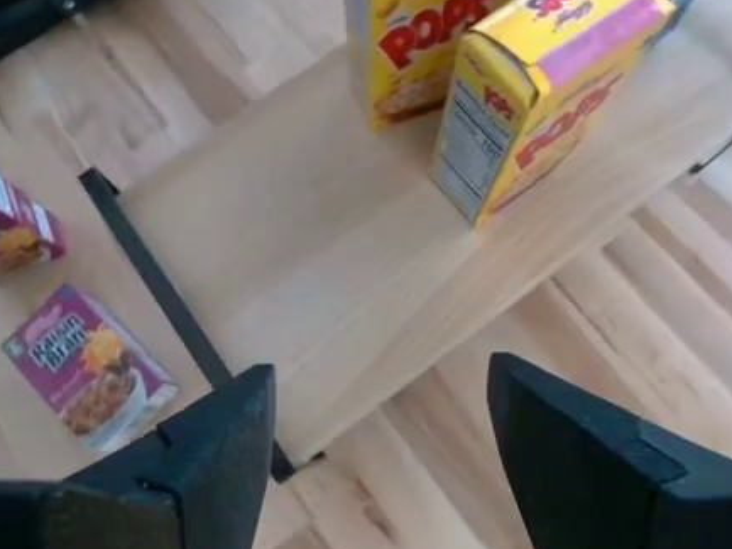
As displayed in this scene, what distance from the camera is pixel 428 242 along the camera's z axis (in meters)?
0.321

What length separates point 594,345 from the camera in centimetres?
45.1

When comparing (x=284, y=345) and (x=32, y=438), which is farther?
(x=32, y=438)

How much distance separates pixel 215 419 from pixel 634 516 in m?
0.052

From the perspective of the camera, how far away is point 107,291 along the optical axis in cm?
46.7

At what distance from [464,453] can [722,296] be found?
0.806 ft

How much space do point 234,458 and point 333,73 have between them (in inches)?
12.62

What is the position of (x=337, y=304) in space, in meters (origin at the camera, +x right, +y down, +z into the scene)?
(-0.017, 0.017, 0.311)

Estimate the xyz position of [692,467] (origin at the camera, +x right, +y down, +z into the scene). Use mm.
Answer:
(37, 22, 64)

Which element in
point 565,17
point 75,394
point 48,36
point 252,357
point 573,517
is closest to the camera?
point 573,517

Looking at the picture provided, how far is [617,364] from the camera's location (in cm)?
44.6

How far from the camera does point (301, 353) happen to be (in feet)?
0.993

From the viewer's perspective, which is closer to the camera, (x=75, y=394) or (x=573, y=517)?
(x=573, y=517)

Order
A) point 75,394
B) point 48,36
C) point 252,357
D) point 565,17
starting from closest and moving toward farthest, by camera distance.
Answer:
point 565,17
point 252,357
point 75,394
point 48,36

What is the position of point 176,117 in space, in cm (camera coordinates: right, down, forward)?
(-18.2, -15.1, 51.8)

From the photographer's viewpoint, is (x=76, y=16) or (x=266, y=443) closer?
(x=266, y=443)

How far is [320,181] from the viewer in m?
0.333

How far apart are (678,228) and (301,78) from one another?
1.113 feet

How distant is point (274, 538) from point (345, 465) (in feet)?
0.249

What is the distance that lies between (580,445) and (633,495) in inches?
0.43

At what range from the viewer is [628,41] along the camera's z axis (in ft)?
0.704

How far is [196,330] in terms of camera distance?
274 mm

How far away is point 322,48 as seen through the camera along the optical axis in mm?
537
